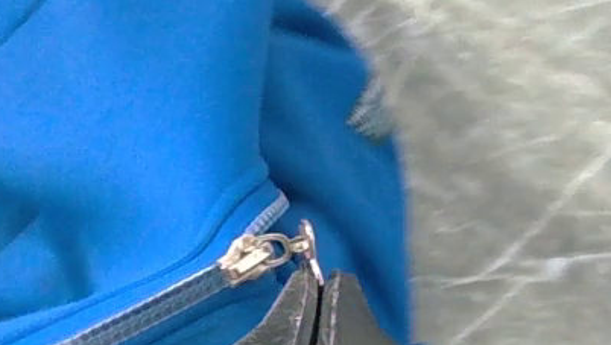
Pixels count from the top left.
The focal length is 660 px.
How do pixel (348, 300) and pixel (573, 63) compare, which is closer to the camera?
pixel (348, 300)
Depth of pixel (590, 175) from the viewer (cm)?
43.8cm
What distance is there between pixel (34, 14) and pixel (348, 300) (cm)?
28.9cm
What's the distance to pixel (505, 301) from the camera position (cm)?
41.4cm
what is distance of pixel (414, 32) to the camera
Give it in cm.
48.7cm
